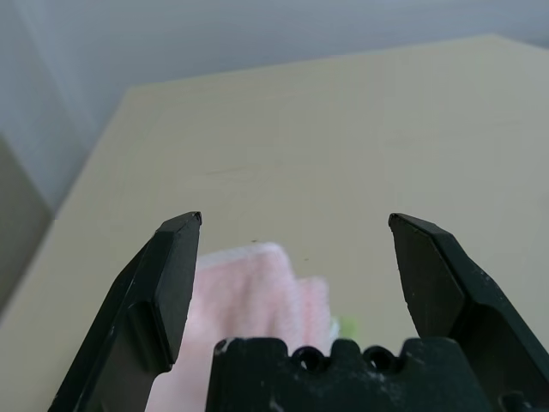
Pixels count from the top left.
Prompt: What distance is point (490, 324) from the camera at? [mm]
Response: ~76 millimeters.

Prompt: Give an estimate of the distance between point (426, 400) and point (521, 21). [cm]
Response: ~122.0 centimeters.

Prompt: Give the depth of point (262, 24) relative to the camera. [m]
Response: ~0.910 meters.

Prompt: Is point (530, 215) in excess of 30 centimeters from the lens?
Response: Yes.

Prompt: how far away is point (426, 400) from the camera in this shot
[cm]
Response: ~5.5 centimeters.

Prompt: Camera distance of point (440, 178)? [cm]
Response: ~46.0 centimeters.

